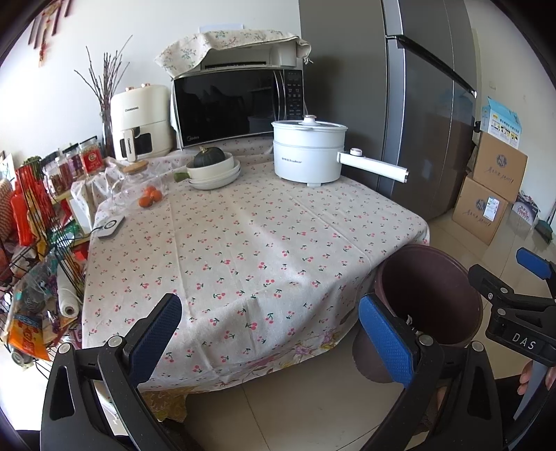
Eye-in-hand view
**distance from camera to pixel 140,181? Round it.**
24 inches

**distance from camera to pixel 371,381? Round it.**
16 inches

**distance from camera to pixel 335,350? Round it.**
20 inches

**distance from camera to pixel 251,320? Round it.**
11 inches

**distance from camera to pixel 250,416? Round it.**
14 inches

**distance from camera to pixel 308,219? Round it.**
18 inches

